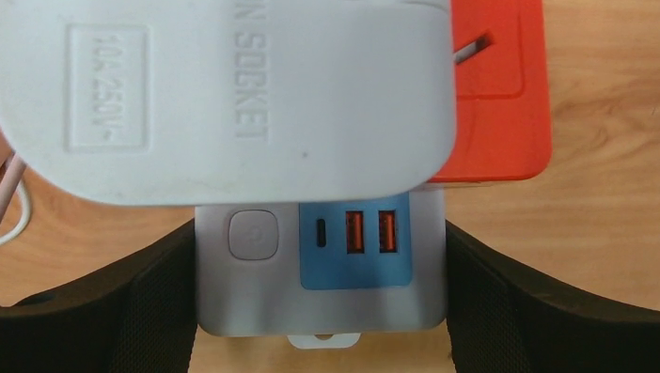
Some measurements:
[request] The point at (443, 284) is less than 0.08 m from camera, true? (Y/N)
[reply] N
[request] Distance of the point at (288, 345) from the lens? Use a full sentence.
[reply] The distance from the camera to the point at (288, 345) is 0.151 m.
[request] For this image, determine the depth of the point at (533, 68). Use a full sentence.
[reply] The depth of the point at (533, 68) is 0.090 m.
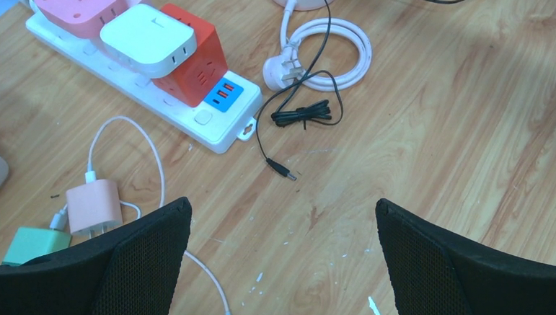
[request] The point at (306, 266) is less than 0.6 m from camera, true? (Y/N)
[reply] Y
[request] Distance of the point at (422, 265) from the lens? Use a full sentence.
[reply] The distance from the camera to the point at (422, 265) is 0.096 m.
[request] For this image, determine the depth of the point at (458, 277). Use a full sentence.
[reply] The depth of the point at (458, 277) is 0.076 m.
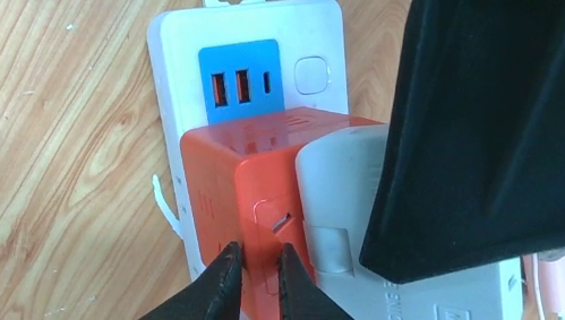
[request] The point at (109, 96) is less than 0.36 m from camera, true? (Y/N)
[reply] Y
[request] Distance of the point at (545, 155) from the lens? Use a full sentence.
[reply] The distance from the camera to the point at (545, 155) is 0.088 m.
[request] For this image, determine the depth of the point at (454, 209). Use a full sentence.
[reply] The depth of the point at (454, 209) is 0.102 m.
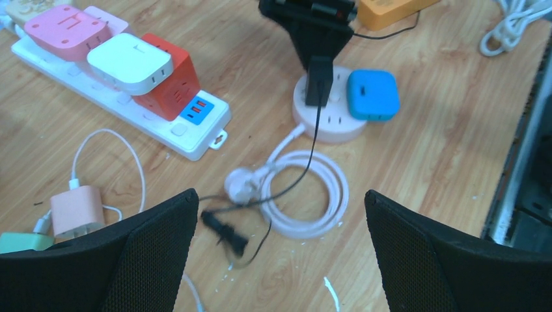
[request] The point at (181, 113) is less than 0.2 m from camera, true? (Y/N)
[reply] N
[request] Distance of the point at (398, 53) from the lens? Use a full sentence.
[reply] The distance from the camera to the point at (398, 53) is 0.419 m.
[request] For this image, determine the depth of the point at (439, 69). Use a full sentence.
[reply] The depth of the point at (439, 69) is 0.409 m.
